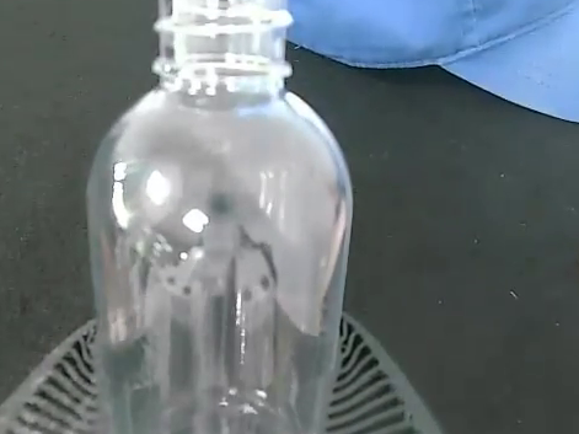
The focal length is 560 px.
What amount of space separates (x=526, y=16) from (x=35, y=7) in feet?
0.853

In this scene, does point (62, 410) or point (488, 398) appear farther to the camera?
point (488, 398)

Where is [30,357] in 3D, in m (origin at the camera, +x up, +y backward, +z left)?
(-0.063, -0.240, 0.116)

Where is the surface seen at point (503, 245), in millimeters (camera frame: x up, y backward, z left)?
(-12, -246, -90)

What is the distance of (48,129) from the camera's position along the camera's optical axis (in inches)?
11.17

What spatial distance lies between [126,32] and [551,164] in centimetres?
22.4

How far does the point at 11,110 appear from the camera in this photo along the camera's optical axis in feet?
0.953

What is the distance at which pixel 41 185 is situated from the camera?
0.891 ft

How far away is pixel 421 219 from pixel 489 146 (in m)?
0.047

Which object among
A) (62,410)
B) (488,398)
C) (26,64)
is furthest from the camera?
(26,64)

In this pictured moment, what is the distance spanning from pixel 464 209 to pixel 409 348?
0.217 ft

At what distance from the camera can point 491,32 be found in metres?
0.254

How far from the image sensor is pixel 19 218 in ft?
0.872

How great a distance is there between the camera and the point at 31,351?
24.1cm

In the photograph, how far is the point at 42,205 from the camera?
268 millimetres

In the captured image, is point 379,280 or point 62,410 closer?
point 62,410

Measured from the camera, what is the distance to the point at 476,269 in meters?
0.243
